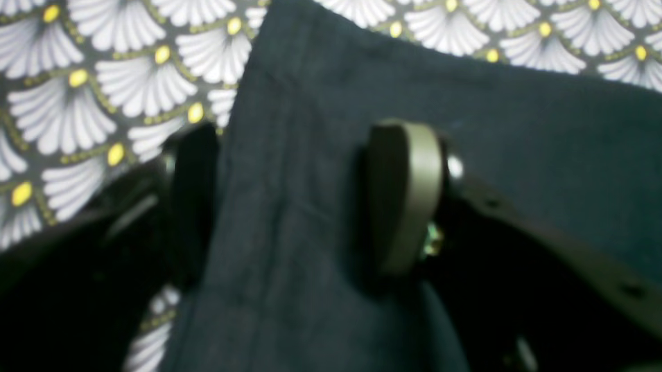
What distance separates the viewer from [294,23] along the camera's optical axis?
0.135 metres

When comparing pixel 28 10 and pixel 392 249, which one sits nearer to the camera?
pixel 392 249

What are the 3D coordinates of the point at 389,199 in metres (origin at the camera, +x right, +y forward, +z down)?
(0.014, 0.096, 0.003)

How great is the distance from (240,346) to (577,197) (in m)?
0.122

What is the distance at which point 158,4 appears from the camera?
12.7 centimetres

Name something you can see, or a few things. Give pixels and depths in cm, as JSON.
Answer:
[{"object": "T-shirt", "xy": [470, 124], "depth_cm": 14.0}]

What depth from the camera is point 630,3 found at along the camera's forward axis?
0.174 metres

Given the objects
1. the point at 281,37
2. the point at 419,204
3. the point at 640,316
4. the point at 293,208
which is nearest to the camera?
the point at 640,316

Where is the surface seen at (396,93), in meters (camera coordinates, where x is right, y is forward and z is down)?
(0.023, 0.138, -0.034)

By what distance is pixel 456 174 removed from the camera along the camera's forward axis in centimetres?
8.7

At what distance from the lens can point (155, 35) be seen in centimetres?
12.4

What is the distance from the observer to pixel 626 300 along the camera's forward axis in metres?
0.057

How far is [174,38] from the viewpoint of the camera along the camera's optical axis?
12.6cm

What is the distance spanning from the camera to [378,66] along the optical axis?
13.8cm

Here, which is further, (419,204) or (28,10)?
(28,10)

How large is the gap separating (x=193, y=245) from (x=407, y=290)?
60 millimetres

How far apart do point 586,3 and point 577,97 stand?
0.051 m
